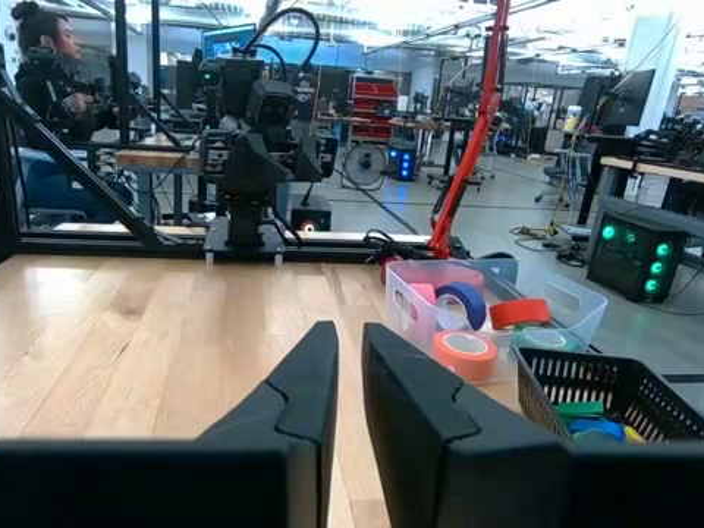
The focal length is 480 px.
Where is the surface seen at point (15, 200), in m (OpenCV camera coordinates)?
(-0.495, -0.094, 0.656)

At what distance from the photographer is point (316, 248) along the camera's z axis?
2.567 feet

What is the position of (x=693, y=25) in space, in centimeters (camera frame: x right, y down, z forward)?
(290.8, -204.4, 434.0)

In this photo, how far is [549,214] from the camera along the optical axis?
5040mm

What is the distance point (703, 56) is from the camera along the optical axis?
4369mm

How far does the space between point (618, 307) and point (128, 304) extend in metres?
3.244

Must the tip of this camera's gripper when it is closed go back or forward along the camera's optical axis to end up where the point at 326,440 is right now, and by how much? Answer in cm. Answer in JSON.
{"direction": "back", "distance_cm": 3.9}

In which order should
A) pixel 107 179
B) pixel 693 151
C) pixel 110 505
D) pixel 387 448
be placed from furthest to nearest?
pixel 693 151, pixel 107 179, pixel 387 448, pixel 110 505

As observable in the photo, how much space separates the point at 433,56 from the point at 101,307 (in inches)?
195.55

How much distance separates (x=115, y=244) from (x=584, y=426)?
2.131ft

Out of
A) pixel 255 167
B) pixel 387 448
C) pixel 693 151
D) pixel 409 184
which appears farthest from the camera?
pixel 409 184

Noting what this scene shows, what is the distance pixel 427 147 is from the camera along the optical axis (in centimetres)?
541.2

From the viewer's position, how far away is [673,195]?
3451 millimetres

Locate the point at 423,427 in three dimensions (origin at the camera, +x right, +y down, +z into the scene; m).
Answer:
(0.010, 0.023, 0.070)

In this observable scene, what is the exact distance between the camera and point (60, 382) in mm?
394

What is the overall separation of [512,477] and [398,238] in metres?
0.862

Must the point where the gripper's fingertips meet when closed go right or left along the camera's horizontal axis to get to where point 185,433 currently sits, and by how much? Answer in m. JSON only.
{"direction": "left", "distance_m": 0.128}

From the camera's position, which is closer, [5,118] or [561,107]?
[5,118]

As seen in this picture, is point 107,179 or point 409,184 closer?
point 107,179

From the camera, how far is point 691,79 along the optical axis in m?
4.444

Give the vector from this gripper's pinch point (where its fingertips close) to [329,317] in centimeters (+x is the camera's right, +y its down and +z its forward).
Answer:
(-2.9, 4.7, 47.3)

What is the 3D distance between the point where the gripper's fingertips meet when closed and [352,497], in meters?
0.249

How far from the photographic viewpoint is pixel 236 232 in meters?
0.742

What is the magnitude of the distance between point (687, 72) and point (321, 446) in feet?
18.150

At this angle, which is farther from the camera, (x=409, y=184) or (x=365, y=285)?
(x=409, y=184)

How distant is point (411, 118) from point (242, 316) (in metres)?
4.553

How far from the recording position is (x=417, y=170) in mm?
5395
